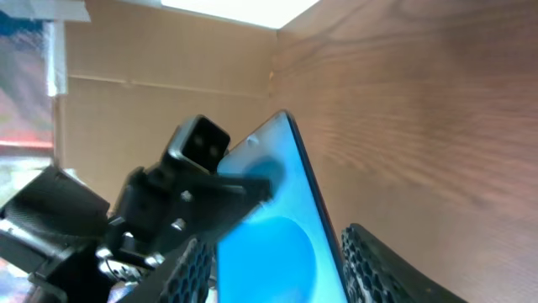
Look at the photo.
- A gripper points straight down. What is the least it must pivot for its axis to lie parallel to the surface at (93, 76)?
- 0 deg
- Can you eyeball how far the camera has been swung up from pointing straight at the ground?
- 70 deg
